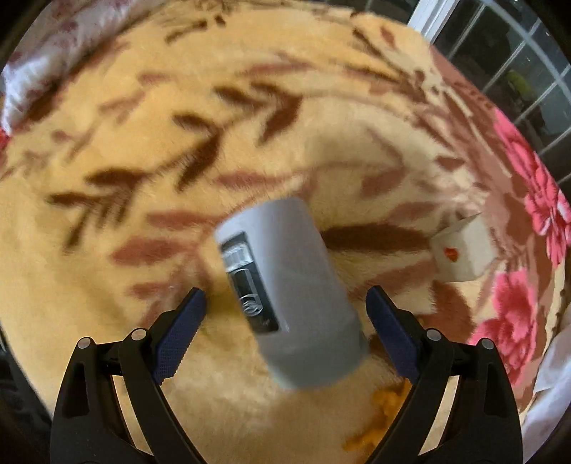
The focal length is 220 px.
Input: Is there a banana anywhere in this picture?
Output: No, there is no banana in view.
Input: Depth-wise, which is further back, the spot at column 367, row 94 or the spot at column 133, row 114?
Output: the spot at column 367, row 94
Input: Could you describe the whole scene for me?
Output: Two black gripper fingers reach in from the bottom, on either side of a blurry grey cylinder with a dark patch on its side. It lies on yellowish fabric printed with brown leaves and pink flowers. A small pale block-like object with an orange mark sits off to the right.
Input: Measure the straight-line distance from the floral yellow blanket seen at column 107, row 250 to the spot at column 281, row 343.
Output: around 118 millimeters
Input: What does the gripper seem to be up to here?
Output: It seems to be reaching down to pick up the grey cylindrical object between its fingers.
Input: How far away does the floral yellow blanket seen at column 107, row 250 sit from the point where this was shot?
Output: around 104 millimeters
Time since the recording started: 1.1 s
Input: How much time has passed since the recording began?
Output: 1.1 seconds
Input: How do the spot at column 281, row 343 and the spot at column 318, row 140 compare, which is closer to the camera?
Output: the spot at column 281, row 343
